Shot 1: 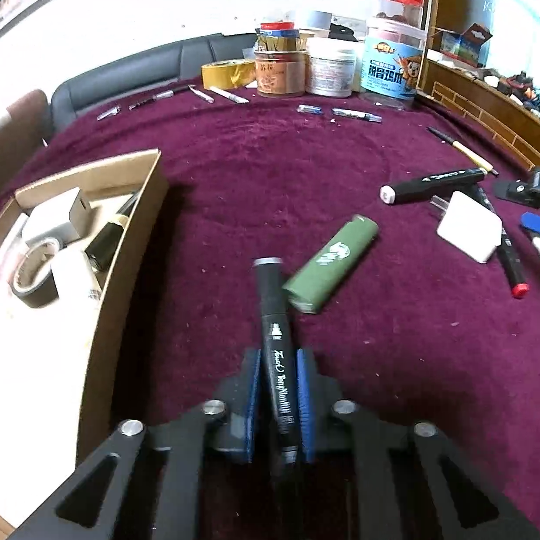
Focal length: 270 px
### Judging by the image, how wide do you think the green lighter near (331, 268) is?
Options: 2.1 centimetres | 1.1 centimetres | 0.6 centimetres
2.1 centimetres

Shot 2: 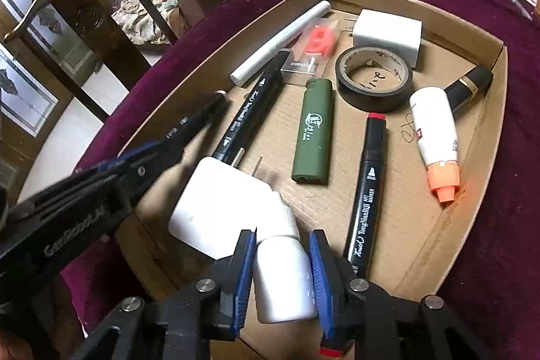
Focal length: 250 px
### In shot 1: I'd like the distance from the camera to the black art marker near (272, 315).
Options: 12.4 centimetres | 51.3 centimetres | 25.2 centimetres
12.4 centimetres

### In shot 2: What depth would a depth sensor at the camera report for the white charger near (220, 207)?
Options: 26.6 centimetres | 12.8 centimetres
12.8 centimetres

